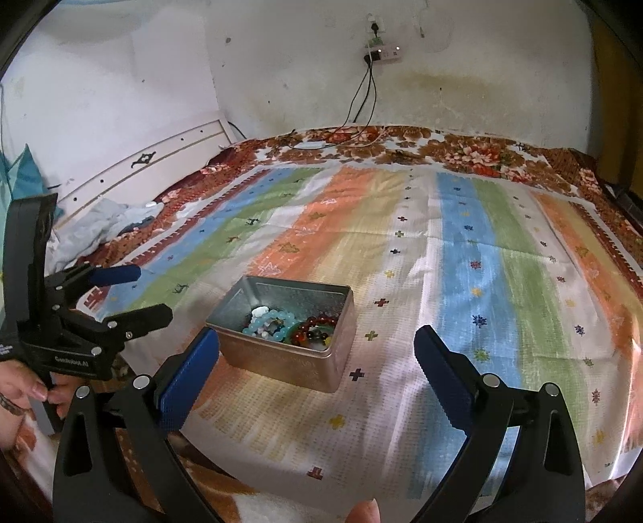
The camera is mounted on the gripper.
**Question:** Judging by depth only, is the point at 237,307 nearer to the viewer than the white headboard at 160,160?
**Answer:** Yes.

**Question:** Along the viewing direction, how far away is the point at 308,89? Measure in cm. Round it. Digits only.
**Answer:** 100

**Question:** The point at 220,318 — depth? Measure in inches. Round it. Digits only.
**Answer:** 10

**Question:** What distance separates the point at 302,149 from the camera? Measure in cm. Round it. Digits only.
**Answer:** 102

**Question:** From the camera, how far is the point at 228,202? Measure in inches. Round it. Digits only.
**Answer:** 28

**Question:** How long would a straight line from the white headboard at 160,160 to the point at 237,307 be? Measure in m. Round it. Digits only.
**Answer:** 1.05

